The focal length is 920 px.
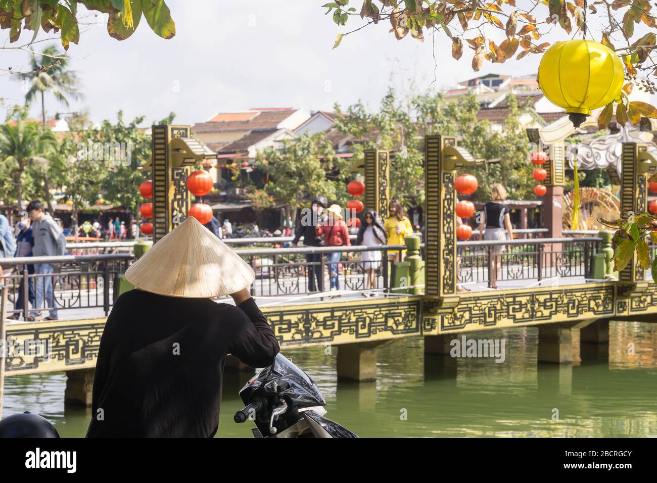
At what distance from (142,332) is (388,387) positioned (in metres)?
10.0

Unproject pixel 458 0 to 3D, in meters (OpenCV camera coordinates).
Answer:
(0.71, -1.32, 5.02)

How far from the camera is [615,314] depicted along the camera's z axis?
14297mm

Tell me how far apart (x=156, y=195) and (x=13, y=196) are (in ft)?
98.5

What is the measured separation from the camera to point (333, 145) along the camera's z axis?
41594mm

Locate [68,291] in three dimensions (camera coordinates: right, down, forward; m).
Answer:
(-3.60, 0.70, 12.74)

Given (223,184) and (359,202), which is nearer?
(359,202)

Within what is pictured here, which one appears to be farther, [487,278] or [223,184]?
[223,184]

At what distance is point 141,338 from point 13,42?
78.9 inches

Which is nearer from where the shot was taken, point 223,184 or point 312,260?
point 312,260

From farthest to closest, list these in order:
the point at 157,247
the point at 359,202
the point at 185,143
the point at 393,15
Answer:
the point at 359,202 → the point at 185,143 → the point at 393,15 → the point at 157,247

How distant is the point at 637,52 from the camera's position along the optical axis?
182 inches

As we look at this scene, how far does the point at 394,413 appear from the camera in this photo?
11461 mm

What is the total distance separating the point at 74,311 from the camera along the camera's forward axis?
10477mm

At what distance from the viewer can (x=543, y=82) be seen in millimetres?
4297

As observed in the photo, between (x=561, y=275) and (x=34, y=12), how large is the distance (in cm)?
1232

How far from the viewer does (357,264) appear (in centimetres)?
1473

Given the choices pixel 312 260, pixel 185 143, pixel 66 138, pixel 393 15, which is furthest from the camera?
pixel 66 138

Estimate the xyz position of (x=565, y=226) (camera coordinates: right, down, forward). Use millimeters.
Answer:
(6199, -404, 24078)

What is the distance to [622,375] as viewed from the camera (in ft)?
46.2

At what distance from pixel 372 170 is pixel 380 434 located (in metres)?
5.75

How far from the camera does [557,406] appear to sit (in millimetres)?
12031

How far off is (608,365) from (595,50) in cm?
1163
